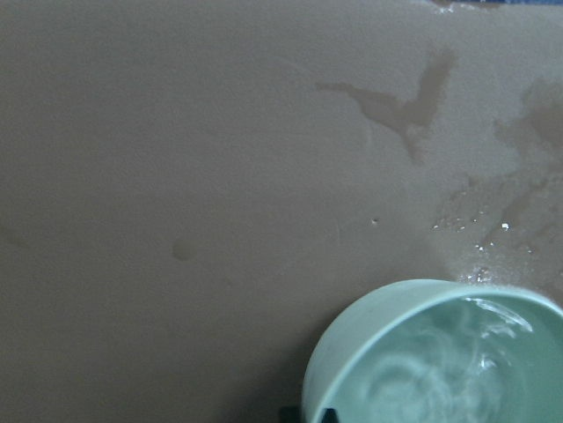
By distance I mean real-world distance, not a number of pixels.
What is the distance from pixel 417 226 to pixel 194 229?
0.313 feet

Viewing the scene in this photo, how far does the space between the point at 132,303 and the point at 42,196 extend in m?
0.053

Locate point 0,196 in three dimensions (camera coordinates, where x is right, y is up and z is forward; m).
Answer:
(-0.105, 0.006, 0.152)

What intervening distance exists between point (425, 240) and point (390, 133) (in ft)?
0.162

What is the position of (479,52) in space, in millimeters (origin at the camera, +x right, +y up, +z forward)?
(83, 68, 172)

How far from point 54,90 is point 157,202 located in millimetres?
55

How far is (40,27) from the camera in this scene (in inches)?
5.76

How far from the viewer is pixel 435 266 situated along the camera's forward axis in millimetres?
183

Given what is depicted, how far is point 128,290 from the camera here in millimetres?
164

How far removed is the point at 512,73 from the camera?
175mm

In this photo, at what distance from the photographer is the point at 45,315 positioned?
0.161m

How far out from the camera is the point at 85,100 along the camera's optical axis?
15.2cm

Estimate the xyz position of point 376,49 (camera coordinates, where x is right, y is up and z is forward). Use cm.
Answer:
(3.8, 6.6, 16.5)

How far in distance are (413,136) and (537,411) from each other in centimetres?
13.7

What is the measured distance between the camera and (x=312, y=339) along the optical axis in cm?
17.9

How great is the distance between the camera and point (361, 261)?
0.582 feet

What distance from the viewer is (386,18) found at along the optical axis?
0.164 metres

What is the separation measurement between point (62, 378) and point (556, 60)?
24.8 cm

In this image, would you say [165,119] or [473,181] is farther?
[473,181]
